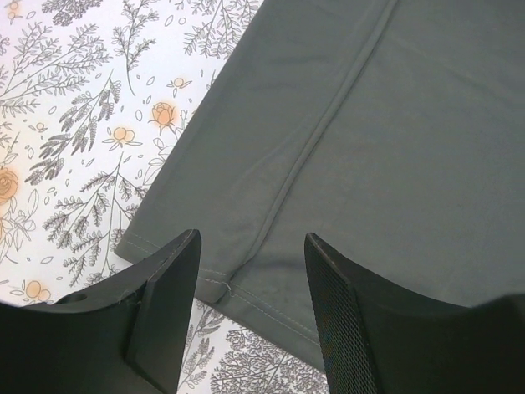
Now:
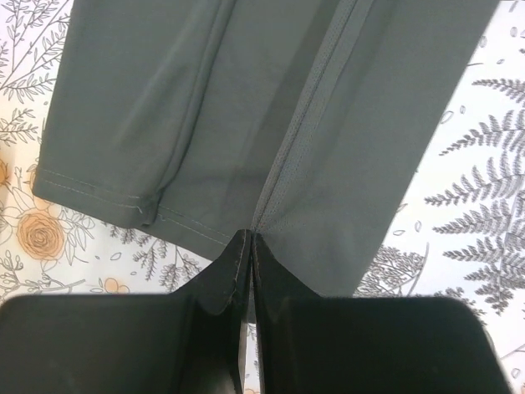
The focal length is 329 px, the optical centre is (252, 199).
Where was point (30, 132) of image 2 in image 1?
[3, 141]
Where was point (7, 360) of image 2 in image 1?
on the gripper
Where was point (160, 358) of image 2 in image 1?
on the gripper
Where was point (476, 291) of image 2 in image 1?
hidden
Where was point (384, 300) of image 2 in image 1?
on the gripper
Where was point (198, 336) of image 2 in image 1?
on the gripper
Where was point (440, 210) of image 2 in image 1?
hidden
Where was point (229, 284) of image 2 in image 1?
on the gripper
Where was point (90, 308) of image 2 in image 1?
on the gripper
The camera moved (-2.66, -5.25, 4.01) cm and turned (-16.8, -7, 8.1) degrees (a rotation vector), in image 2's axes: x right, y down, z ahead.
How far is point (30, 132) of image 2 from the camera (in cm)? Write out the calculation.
Same point in image 1: (3, 141)
Lens distortion: small
With the camera's turn undone = (3, 141) rotated by (16.8, 7, -8.1) degrees = (32, 78)
Shift in y = 78 - 132 = -54 px
Pixels from centre = 78 - 199 = -121 px
Depth = (focal length * move down - pixels from centre * move ahead) / shift = (329 * (-5.25) - (-121) * 4.01) / (-54) = (-1727.25 - (-485.21)) / (-54) = -1242.04 / (-54) = 23.0 cm
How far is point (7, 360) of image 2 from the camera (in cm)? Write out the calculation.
Same point in image 1: it moves with the camera, so can't triangulate
Depth: about 3.0 cm
